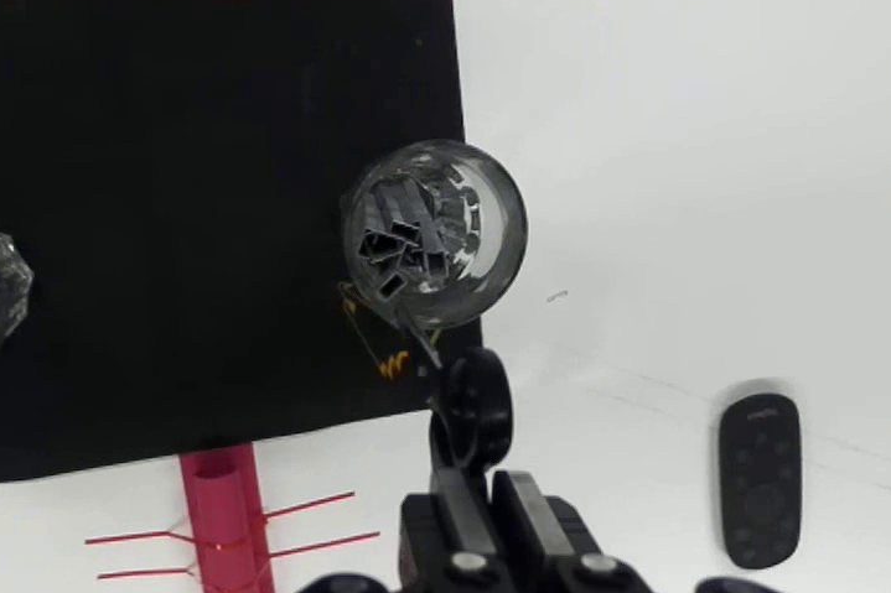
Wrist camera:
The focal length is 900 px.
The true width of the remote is 0.054 meters.
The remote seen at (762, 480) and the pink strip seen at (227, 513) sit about 0.335 meters from each other.
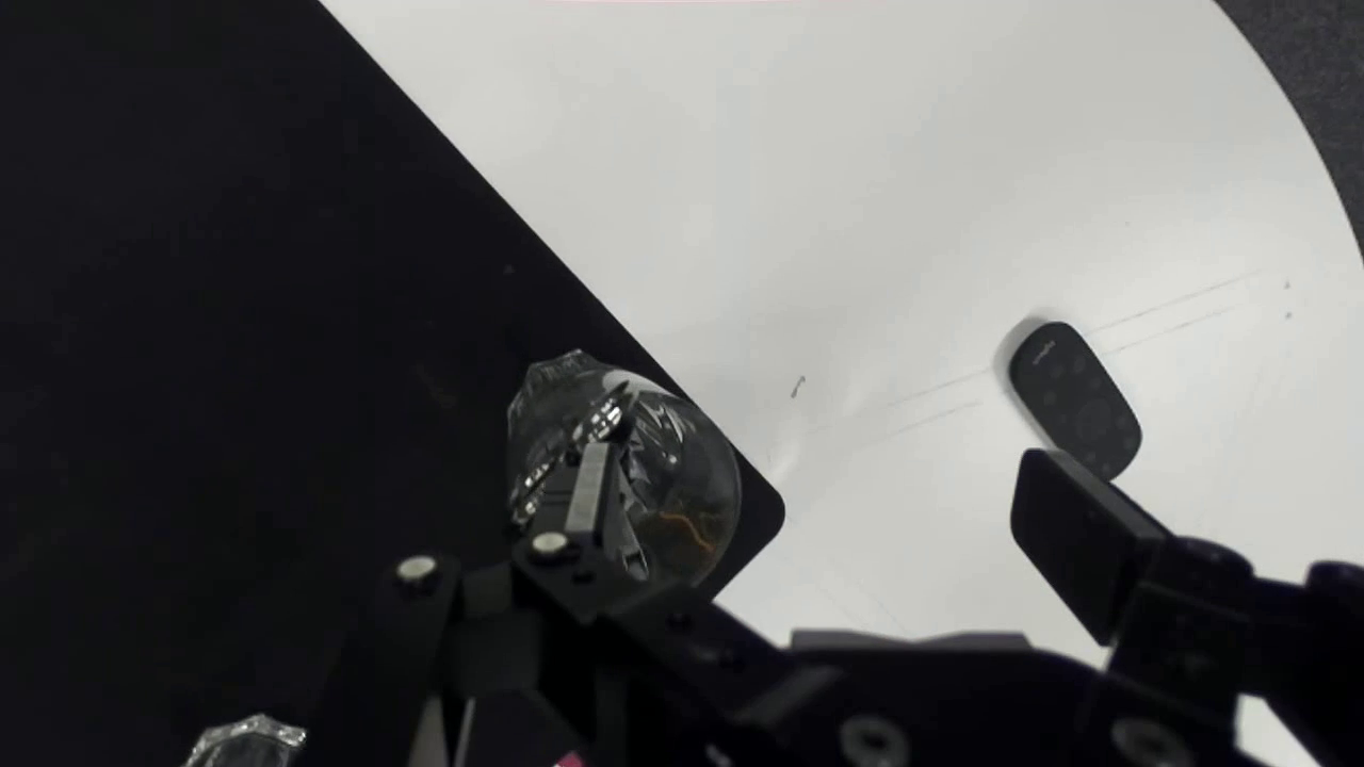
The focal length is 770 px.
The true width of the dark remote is 0.058 meters.
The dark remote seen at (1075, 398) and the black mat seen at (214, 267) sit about 0.460 meters from each other.
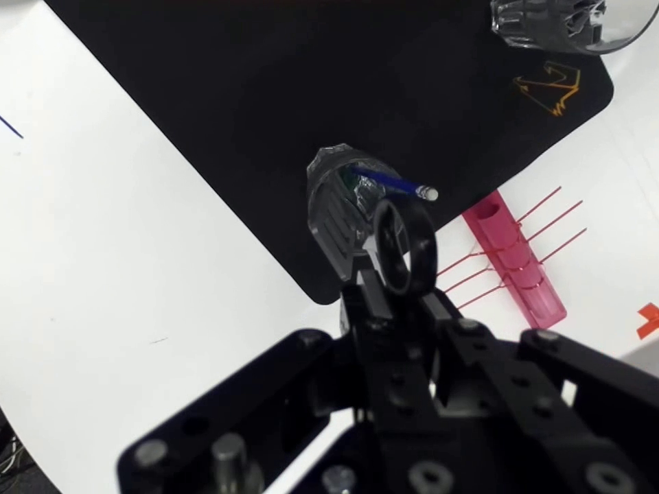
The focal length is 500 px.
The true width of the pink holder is 0.044 meters.
